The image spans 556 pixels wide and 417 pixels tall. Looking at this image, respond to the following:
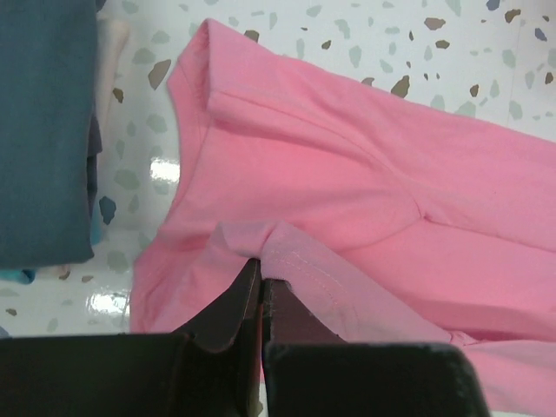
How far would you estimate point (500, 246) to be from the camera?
12.25 inches

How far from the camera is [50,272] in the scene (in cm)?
25.7

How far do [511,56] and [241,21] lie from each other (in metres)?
0.256

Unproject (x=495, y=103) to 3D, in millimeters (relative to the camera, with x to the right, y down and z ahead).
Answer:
(200, -101, 316)

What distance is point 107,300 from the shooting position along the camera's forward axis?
263 millimetres

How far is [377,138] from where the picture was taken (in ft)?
0.934

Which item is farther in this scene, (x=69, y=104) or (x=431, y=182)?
(x=431, y=182)

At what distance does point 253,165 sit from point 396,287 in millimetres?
161

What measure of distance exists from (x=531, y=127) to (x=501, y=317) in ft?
0.597

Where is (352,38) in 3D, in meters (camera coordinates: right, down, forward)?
(0.060, -0.152, 0.296)

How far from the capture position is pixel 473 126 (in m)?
0.306

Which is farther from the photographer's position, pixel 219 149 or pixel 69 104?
pixel 219 149

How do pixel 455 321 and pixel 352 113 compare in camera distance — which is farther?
pixel 455 321

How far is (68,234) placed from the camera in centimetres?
18.9

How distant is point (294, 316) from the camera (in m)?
0.085

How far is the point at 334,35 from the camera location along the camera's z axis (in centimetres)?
29.4

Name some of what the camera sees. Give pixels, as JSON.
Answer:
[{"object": "hem", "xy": [300, 265]}]

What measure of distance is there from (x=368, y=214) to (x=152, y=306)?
18.8 cm
